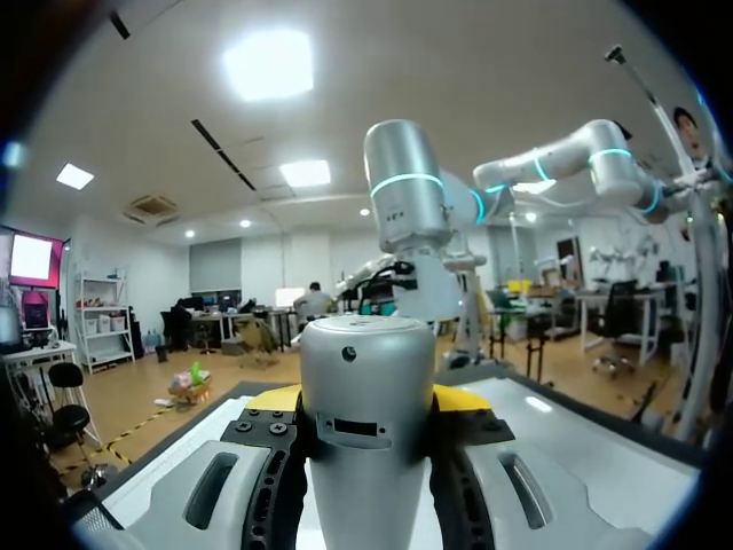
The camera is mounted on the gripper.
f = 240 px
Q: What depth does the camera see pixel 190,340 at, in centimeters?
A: 402.8
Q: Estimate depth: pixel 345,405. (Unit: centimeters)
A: 7.0
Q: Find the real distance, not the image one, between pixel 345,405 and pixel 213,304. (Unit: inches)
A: 220.2
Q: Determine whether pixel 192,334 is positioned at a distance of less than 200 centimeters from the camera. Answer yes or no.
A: no
